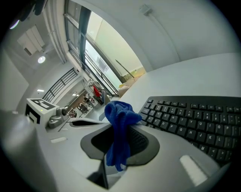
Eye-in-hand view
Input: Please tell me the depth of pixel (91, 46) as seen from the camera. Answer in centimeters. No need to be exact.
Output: 128 centimeters
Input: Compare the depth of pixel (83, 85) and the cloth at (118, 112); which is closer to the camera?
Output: the cloth at (118, 112)
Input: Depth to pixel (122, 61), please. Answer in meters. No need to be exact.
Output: 1.17 meters
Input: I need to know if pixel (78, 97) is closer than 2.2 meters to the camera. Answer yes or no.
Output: no
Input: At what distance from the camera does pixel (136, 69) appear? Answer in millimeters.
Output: 1104 millimeters
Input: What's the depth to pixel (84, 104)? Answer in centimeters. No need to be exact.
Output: 417 centimeters
